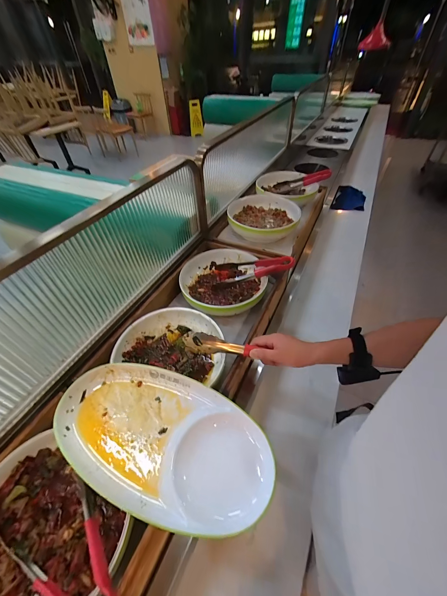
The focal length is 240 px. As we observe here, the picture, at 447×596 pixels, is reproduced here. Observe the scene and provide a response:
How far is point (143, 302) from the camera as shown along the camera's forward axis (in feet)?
2.120

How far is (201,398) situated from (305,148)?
194.5cm

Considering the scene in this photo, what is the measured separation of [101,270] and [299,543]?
100.7 centimetres

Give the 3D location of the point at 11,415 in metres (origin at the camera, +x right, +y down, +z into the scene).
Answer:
(-0.369, 0.205, 0.426)

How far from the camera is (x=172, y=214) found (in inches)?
32.15

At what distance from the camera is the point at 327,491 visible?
0.458 m

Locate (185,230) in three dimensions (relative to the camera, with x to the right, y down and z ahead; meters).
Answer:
(-0.133, -0.238, 0.860)

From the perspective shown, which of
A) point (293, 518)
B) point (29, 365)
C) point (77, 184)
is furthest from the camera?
point (77, 184)

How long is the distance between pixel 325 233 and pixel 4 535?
155.0 centimetres

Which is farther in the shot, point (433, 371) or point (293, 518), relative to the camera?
point (293, 518)

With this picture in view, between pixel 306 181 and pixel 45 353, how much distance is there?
1.142 meters

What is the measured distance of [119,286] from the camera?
1085mm

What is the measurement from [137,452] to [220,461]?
133 millimetres

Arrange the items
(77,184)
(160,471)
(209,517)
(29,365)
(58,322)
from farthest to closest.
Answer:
1. (77,184)
2. (58,322)
3. (29,365)
4. (160,471)
5. (209,517)

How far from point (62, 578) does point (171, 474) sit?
18.0cm

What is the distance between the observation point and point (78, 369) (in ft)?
1.669

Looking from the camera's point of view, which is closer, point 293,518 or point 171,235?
point 293,518

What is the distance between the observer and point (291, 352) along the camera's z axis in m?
0.470

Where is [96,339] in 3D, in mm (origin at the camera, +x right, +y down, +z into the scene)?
(-291, 96, 563)

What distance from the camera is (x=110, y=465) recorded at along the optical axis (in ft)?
1.208

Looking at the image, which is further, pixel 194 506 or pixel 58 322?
pixel 58 322

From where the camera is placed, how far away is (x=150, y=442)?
0.401 metres

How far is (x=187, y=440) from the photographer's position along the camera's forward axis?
39.6 cm
